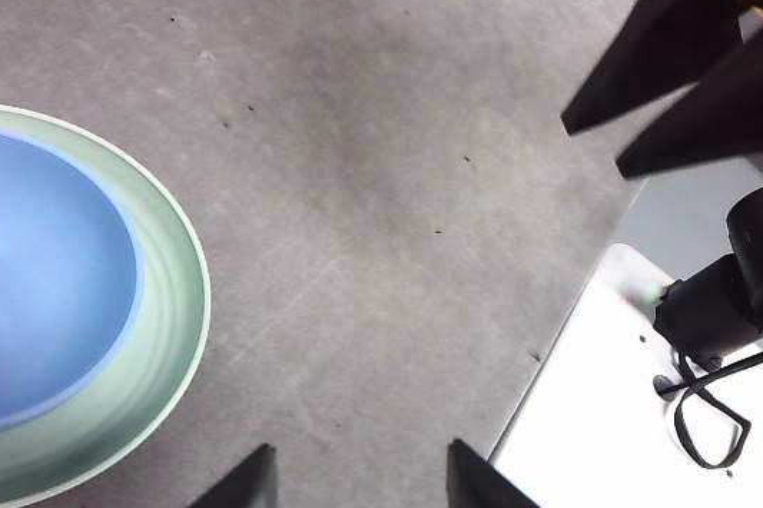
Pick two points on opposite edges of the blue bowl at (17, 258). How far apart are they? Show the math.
True size ~ 13.0 cm
Edges: (18, 139), (18, 422)
Size in the image = 422 - 139 = 283 px
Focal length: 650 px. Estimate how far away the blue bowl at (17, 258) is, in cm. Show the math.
Distance from the camera = focal length * true size / size in the image = 650 * 13.0 / 283 = 29.9 cm
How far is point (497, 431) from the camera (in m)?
0.389
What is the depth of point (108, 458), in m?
0.260
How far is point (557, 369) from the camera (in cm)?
43.0
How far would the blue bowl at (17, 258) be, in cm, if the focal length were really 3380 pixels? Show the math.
Distance from the camera = focal length * true size / size in the image = 3380 * 13.0 / 283 = 155.3 cm
